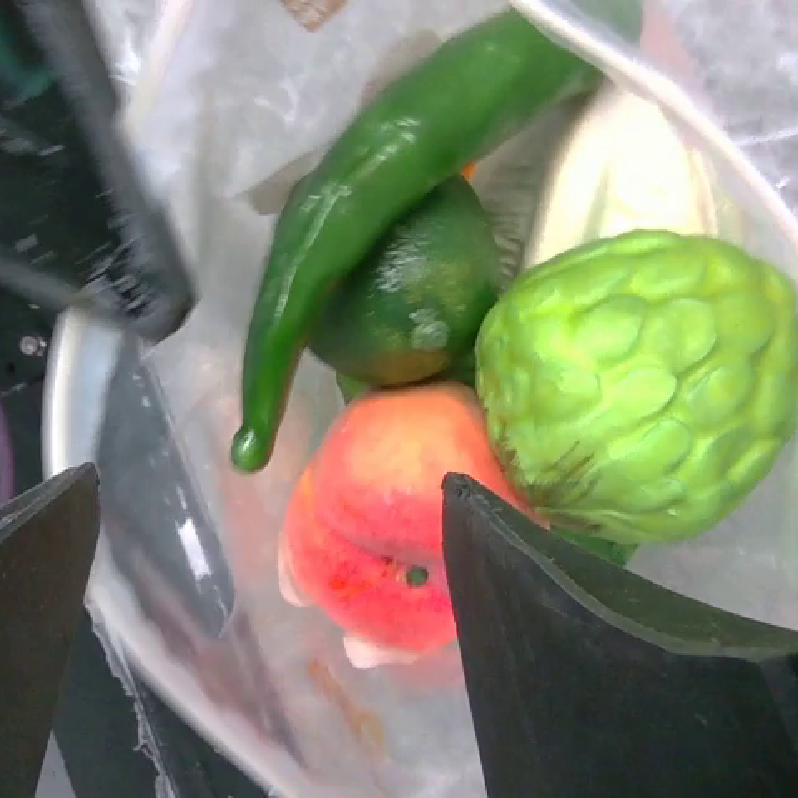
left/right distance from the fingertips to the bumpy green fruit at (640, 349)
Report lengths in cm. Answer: right 8.0
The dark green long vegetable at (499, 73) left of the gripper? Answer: No.
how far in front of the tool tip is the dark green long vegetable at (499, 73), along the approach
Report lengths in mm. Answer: 88
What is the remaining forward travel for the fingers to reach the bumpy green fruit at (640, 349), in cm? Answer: 2.6
